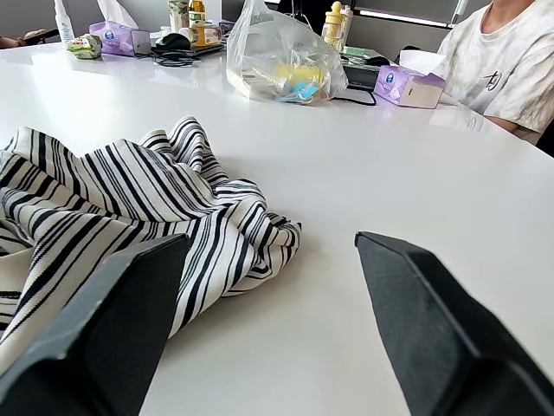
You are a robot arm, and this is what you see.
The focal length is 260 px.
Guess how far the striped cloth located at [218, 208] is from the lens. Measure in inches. 7.1 in
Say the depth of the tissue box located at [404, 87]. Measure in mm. 567 mm
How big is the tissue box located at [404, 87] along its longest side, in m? 0.144 m
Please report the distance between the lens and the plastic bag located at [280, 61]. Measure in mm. 509 mm
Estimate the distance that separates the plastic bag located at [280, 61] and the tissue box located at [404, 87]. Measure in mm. 277 mm
